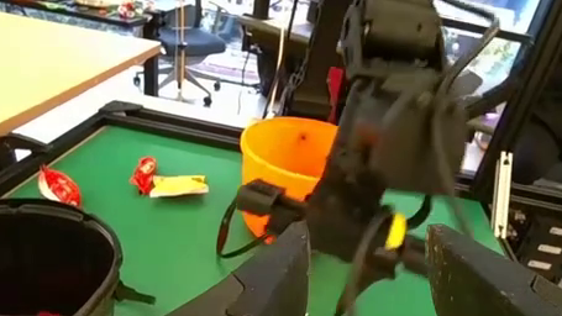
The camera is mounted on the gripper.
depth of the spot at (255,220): 0.524 meters
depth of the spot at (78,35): 1.204 meters
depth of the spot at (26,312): 0.388 meters
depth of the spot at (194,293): 0.451 meters
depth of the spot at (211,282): 0.469 meters
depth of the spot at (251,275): 0.074 meters
